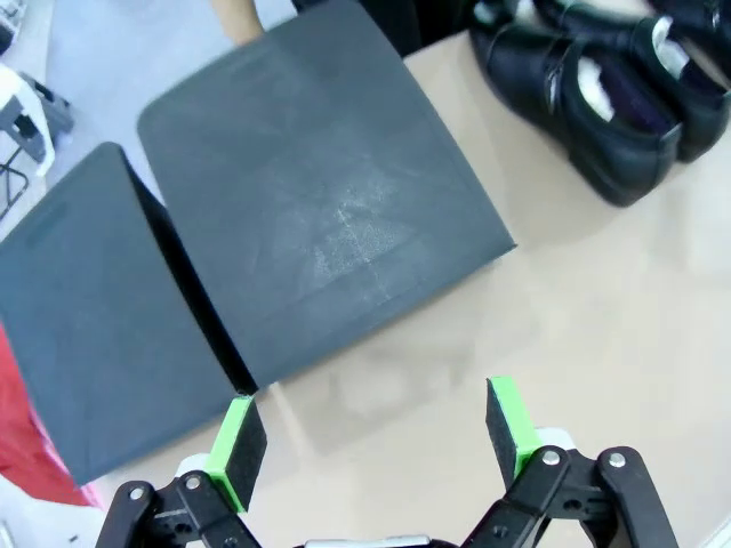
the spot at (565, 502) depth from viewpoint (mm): 94
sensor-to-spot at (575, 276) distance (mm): 329
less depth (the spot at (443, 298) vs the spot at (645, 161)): spot at (645, 161)
